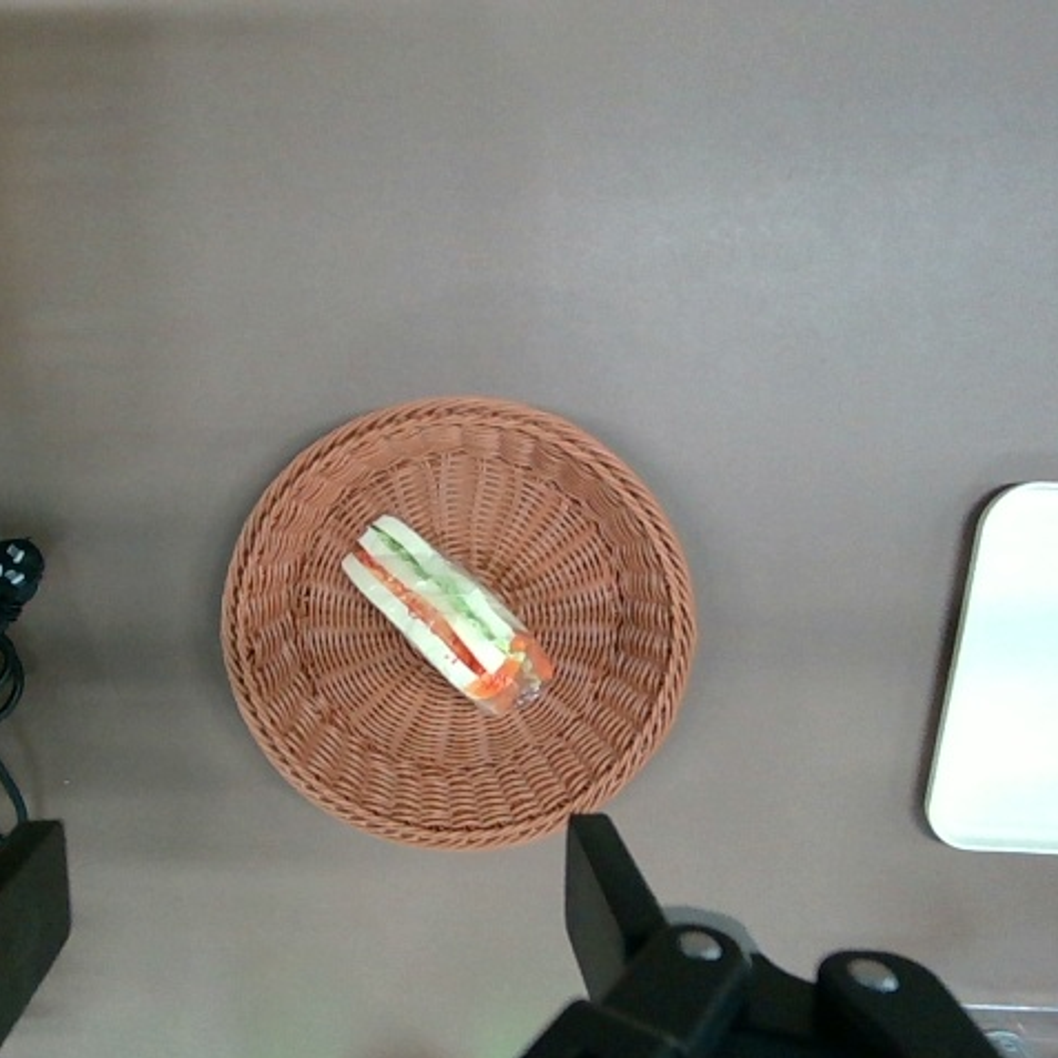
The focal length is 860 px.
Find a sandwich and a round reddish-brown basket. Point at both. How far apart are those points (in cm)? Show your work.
Sandwich: pixel (444, 611), depth ≈ 48.7 cm
Round reddish-brown basket: pixel (313, 735), depth ≈ 57.5 cm
Gap across the image ≈ 12.4 cm
Depth gap = 57.5 - 48.7 = 8.8 cm
Distance = √(gap across the image² + depth gap²) = √(12.4² + 8.8²) = 15.2 cm
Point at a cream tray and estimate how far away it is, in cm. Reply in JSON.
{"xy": [1043, 668], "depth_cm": 58.6}
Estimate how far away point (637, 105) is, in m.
0.520
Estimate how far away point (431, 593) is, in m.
0.499
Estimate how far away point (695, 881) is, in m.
0.632
